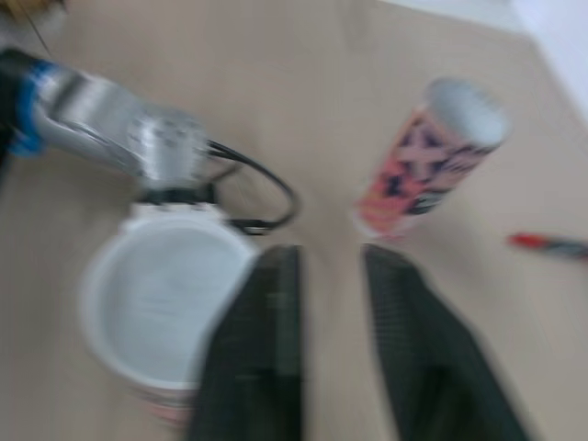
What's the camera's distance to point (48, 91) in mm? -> 242 mm
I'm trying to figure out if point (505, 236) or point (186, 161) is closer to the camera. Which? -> Point (186, 161)
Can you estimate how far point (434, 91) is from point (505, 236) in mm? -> 209 mm
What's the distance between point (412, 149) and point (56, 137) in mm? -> 256 mm
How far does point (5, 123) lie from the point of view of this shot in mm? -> 250 mm
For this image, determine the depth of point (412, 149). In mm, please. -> 264 mm
